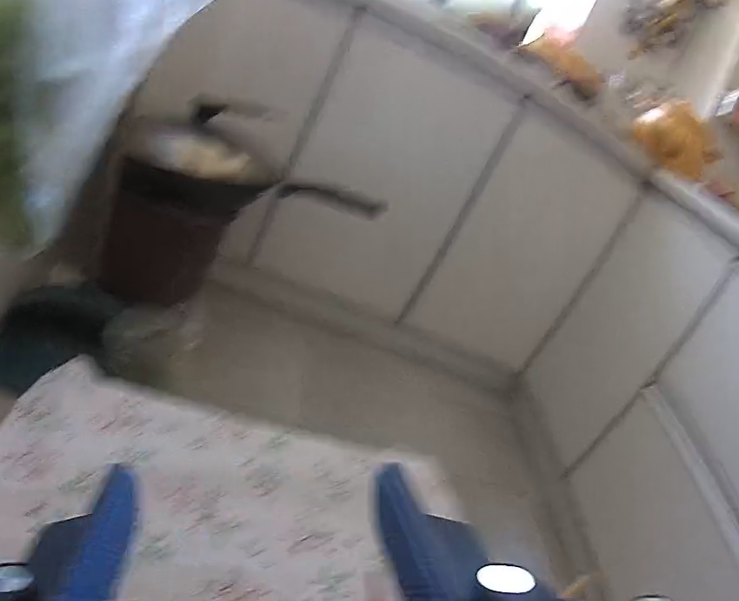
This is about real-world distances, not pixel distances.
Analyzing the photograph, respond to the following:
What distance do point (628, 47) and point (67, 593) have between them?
199.4 centimetres

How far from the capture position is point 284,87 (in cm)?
104.1

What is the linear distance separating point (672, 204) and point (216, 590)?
121.5 centimetres

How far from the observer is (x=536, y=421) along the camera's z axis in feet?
4.401

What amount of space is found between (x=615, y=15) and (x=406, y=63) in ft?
3.318

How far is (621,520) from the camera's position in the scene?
0.944 meters

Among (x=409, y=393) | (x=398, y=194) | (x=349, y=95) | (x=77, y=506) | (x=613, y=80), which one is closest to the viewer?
(x=77, y=506)

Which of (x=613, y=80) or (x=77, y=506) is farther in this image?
(x=613, y=80)

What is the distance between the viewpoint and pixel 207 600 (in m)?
0.371

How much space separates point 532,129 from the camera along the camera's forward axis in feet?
3.731

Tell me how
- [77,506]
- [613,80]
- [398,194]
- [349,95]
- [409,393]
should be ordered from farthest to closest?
1. [613,80]
2. [409,393]
3. [398,194]
4. [349,95]
5. [77,506]

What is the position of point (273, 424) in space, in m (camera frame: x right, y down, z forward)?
(-0.179, 0.235, 0.984)

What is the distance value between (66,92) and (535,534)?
1.205 metres

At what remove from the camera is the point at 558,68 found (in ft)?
4.061

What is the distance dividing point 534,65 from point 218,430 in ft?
3.991

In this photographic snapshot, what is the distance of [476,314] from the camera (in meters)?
1.377

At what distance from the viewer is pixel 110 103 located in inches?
6.56

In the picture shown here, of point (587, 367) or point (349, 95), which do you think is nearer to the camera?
point (349, 95)

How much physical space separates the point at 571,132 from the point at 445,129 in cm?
30.8

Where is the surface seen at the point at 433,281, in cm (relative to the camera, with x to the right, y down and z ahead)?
(15.8, -4.8, 131.6)

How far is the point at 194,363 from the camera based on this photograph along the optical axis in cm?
101.4

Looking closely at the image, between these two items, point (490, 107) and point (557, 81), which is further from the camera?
point (557, 81)

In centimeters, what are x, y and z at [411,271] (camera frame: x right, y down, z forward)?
(10.3, -7.0, 129.8)
